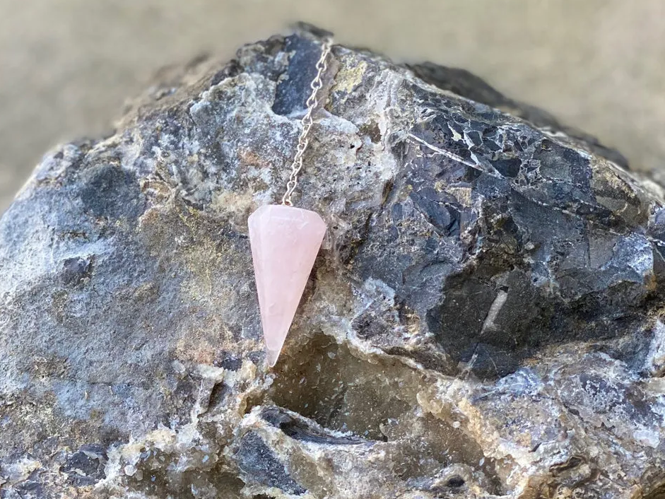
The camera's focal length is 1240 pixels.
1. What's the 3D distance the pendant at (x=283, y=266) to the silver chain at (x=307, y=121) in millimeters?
About 40mm
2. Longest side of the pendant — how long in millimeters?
About 38mm
